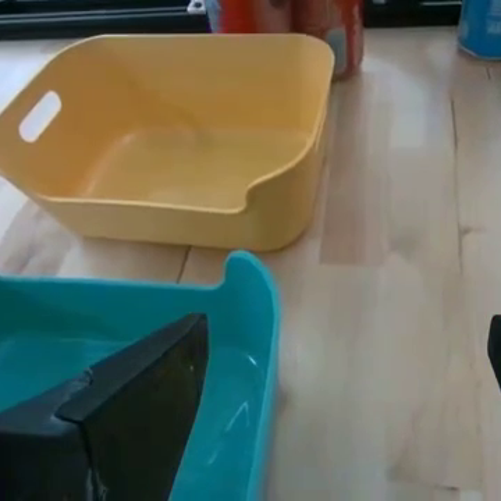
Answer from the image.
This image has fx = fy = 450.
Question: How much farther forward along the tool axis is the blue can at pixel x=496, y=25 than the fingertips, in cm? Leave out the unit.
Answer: 33.5

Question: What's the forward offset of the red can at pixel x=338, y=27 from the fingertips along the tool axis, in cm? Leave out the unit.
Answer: 31.4

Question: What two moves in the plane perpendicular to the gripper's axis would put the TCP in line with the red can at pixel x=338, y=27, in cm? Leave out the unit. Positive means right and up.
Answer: 1.2, 10.6

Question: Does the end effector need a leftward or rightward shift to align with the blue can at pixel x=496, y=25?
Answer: right

